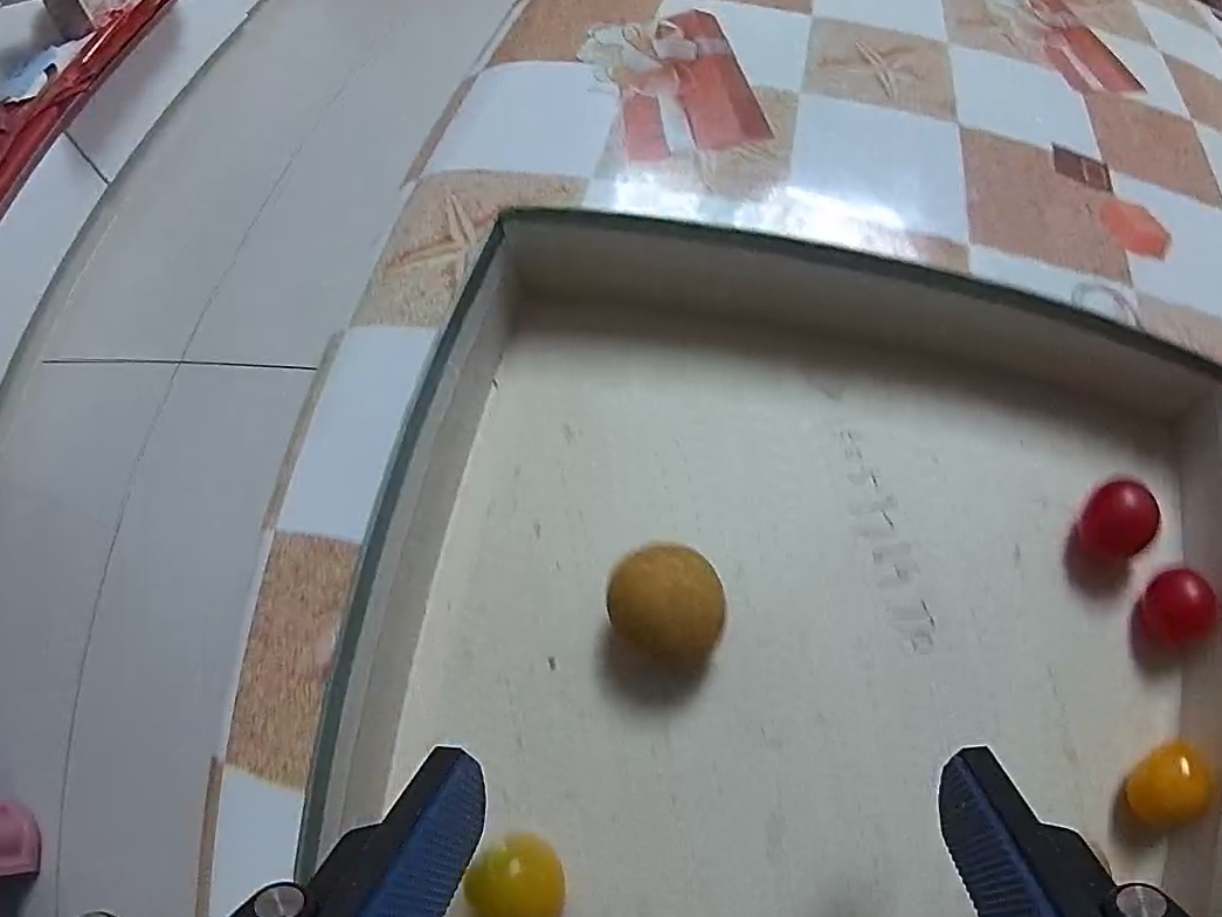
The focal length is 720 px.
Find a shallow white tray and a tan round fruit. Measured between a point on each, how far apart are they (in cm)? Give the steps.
Shallow white tray: pixel (495, 255), depth ≈ 16.7 cm
Tan round fruit: pixel (665, 601), depth ≈ 14.7 cm
Offset in the image plane ≈ 9.8 cm
Depth offset = 16.7 - 14.7 = 2.0 cm
Total distance = sqrt(offset in the image plane^2 + depth offset^2) = sqrt(9.8^2 + 2.0^2) = 10.0 cm
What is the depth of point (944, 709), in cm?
16.5
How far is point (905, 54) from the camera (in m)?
0.244
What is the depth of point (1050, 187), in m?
0.223
